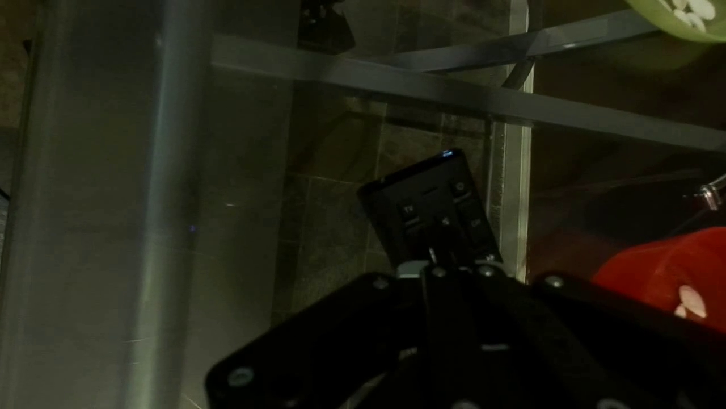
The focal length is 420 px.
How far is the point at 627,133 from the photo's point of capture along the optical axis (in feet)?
0.880

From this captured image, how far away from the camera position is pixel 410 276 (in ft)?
0.445

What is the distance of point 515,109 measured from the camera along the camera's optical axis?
9.61 inches

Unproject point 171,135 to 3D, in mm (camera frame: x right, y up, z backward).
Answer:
(-87, 32, -186)

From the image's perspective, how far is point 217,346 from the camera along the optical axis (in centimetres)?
19.3

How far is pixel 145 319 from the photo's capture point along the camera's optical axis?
18.2 cm

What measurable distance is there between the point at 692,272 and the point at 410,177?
19.0 centimetres

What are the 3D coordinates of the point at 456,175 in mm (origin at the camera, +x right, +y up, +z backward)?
(40, 13, -180)

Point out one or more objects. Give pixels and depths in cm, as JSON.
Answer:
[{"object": "remote", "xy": [417, 196], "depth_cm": 17.5}]

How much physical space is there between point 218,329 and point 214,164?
0.251 ft

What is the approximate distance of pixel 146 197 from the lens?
0.595ft

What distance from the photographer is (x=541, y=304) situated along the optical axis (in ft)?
0.340

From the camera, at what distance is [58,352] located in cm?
16.7

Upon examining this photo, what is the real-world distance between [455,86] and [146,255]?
0.584ft

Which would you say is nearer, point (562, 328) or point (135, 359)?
point (562, 328)

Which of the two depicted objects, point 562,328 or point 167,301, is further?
point 167,301

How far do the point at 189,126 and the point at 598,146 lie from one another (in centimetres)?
24.4

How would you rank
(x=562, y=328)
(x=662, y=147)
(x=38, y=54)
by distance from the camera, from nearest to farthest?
(x=562, y=328)
(x=38, y=54)
(x=662, y=147)
